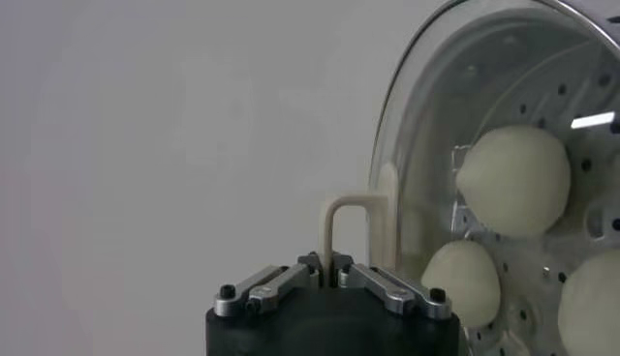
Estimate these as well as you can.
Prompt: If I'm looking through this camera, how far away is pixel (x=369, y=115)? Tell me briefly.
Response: 0.511 meters.

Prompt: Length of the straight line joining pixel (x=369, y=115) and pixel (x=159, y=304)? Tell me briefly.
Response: 0.464 meters or so.

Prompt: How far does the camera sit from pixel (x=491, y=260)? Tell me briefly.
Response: About 0.276 meters.

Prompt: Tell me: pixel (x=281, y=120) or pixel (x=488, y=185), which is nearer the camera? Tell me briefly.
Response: Pixel (x=488, y=185) is closer to the camera.

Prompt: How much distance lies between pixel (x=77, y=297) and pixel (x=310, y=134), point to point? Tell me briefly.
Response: Estimated: 0.467 meters.

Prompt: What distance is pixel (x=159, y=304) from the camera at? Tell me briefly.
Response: Maybe 0.524 meters.

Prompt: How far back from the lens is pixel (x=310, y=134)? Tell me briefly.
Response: 0.516 meters or so.

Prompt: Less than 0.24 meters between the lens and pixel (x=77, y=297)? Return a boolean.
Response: False

